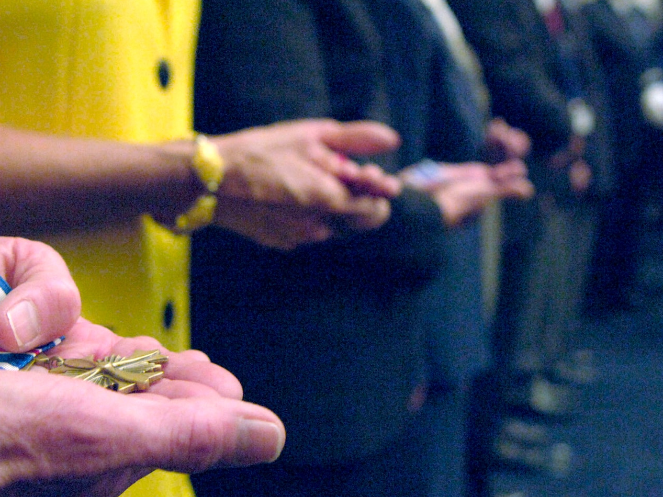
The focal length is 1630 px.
From the image, estimate how long the gold bracelet at x=210, y=182 really is. Tell me briefly. 0.2 feet end to end.
How much distance separates the camera from the dark suit jacket at x=440, y=140? Tell me briefly. About 7.1 feet.
